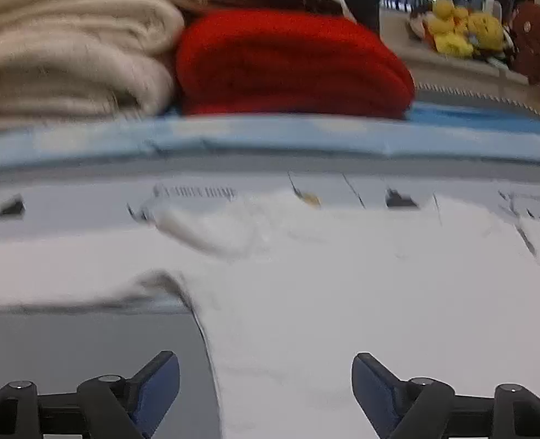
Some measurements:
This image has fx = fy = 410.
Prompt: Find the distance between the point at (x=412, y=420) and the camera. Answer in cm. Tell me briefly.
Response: From the viewpoint of this photo, the point at (x=412, y=420) is 7.6 centimetres away.

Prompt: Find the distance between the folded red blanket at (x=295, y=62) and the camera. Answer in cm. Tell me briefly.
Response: From the viewpoint of this photo, the folded red blanket at (x=295, y=62) is 86.2 centimetres away.

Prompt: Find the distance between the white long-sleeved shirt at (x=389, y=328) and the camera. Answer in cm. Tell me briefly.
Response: From the viewpoint of this photo, the white long-sleeved shirt at (x=389, y=328) is 37.6 centimetres away.

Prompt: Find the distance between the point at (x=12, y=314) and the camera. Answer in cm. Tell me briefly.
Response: From the viewpoint of this photo, the point at (x=12, y=314) is 36.1 centimetres away.

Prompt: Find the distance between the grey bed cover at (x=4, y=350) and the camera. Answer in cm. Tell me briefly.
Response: From the viewpoint of this photo, the grey bed cover at (x=4, y=350) is 31.8 centimetres away.

